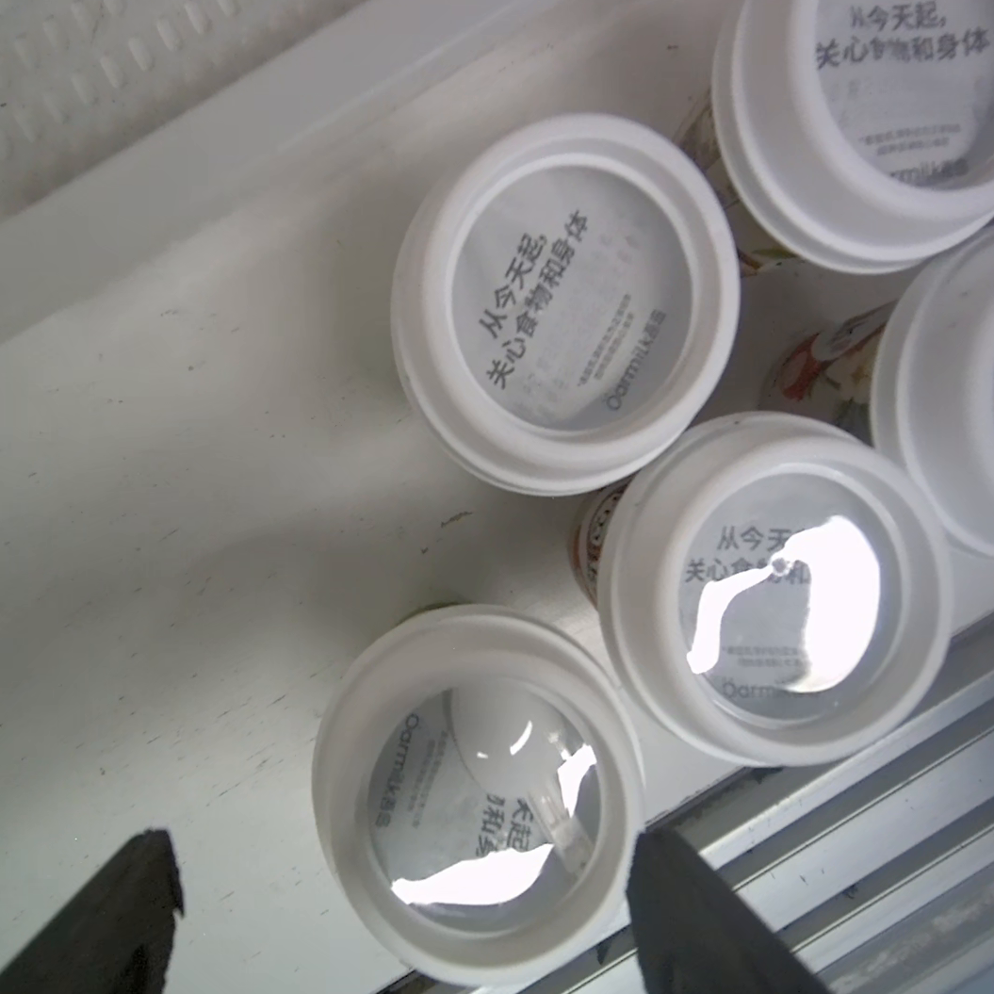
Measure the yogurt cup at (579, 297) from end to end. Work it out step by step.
Actual span ≈ 6.9 cm
Opposite edges: (420, 411), (716, 200)
Span in pixels = √((716 - 420)² + (411 - 200)²) = 364 px
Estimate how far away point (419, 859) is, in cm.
13.5
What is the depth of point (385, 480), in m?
0.200
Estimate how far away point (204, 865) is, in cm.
20.6
